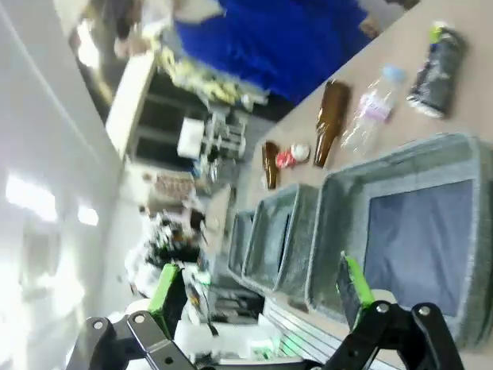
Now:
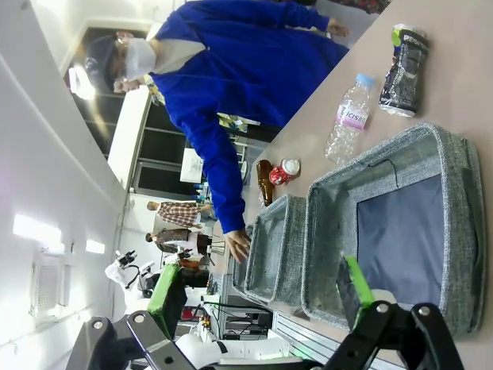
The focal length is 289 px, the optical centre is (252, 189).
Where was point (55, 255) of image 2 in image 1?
[48, 224]
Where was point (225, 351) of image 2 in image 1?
[217, 335]
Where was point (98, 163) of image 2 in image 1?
[96, 131]
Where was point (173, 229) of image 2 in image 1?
[167, 202]
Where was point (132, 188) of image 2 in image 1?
[128, 157]
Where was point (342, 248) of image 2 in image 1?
[351, 243]
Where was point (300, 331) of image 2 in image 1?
[292, 319]
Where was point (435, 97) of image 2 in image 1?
[465, 101]
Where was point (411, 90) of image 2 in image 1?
[443, 91]
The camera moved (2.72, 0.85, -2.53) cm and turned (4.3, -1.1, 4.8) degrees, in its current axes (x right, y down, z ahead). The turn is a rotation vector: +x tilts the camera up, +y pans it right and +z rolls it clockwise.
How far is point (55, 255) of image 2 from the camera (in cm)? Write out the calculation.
Same point in image 1: (48, 224)
Lens distortion: too large to triangulate
Depth by eye ≈ 262.9 cm
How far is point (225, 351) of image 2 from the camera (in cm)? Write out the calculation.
Same point in image 1: (217, 335)
Lens distortion: too large to triangulate
Depth by eye ≈ 92.5 cm
